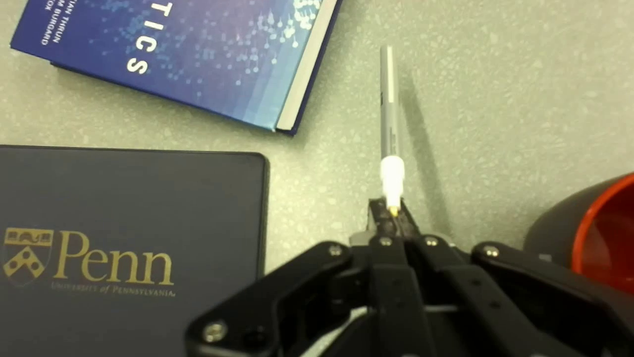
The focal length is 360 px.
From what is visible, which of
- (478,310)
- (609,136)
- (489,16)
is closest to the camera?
(478,310)

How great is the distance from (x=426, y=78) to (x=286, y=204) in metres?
0.133

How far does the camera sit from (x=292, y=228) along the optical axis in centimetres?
25.8

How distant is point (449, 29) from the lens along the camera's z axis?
0.839ft

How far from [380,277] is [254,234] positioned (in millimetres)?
169

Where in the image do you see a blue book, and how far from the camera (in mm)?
(198, 59), 252 mm

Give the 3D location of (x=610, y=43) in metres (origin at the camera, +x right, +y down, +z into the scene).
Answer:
(0.188, -0.087, 0.233)

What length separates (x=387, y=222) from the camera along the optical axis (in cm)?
14.4

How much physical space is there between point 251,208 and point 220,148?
2.17 inches

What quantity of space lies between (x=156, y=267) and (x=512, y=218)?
0.243 meters

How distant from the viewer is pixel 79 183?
0.898 ft

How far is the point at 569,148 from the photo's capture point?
22.9 cm

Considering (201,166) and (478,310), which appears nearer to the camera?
(478,310)

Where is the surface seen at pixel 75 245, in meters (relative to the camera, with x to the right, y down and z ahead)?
(-0.178, 0.048, 0.266)

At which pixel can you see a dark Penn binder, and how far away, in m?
[129, 208], 0.268 m

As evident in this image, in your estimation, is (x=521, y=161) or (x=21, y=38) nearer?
(x=521, y=161)

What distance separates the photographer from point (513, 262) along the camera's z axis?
113mm

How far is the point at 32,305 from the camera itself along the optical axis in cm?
26.2

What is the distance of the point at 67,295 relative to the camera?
0.261 metres
